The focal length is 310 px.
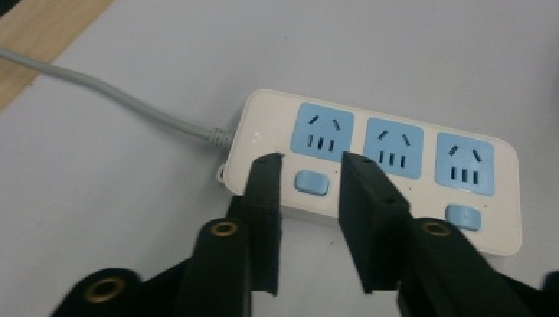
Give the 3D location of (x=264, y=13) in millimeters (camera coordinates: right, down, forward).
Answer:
(-12, -119, 257)

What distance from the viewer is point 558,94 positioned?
0.230 meters

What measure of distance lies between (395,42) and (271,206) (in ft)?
0.722

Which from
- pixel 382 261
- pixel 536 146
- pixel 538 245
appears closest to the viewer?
pixel 382 261

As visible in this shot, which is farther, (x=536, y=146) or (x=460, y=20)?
(x=460, y=20)

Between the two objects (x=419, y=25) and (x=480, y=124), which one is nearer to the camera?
(x=480, y=124)

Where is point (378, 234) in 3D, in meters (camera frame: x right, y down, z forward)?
(0.024, 0.018, 0.076)

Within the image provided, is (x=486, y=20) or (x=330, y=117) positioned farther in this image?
(x=486, y=20)

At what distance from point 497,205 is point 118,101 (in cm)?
25.3

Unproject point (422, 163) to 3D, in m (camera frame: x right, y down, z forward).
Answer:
(0.083, 0.003, 0.179)

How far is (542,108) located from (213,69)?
24.5 centimetres

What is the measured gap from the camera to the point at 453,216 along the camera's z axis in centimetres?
16.7

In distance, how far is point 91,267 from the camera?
0.617 feet

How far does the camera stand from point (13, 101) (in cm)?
22.9

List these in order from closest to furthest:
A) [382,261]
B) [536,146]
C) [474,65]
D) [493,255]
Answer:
1. [382,261]
2. [493,255]
3. [536,146]
4. [474,65]

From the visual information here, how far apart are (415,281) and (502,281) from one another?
0.016 meters

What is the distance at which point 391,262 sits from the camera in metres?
0.077

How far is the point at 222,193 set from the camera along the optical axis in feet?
0.668

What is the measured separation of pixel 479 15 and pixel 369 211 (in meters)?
0.265

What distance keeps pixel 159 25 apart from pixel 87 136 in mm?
106

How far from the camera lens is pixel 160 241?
193 mm

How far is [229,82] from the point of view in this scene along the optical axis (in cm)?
23.4

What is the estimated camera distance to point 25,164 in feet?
0.693
